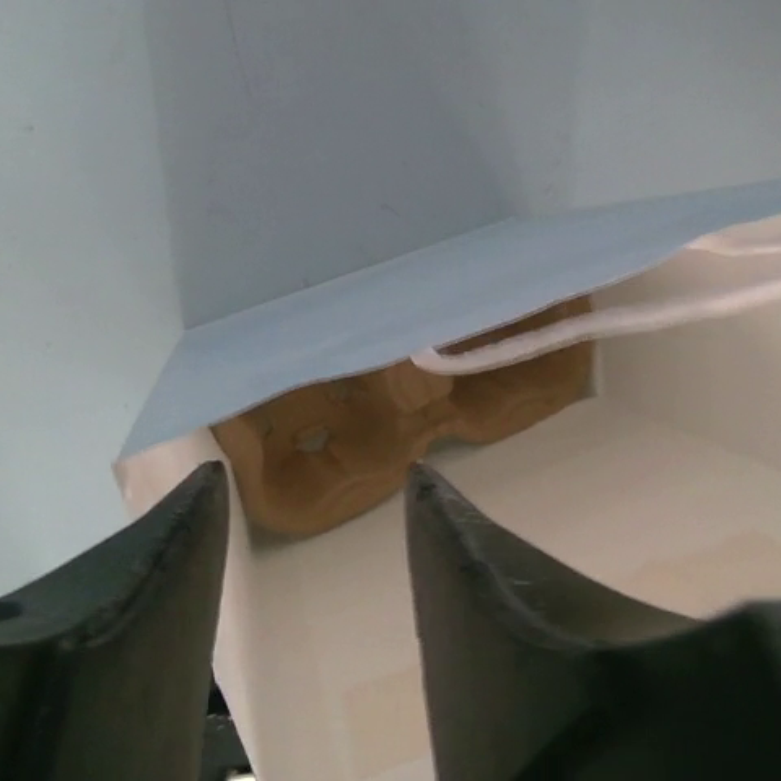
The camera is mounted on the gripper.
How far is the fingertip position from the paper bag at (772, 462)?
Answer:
20.4 cm
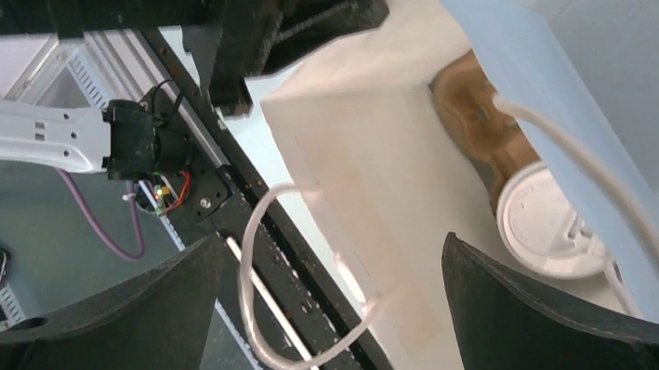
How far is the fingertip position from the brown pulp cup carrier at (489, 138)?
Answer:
27.3 cm
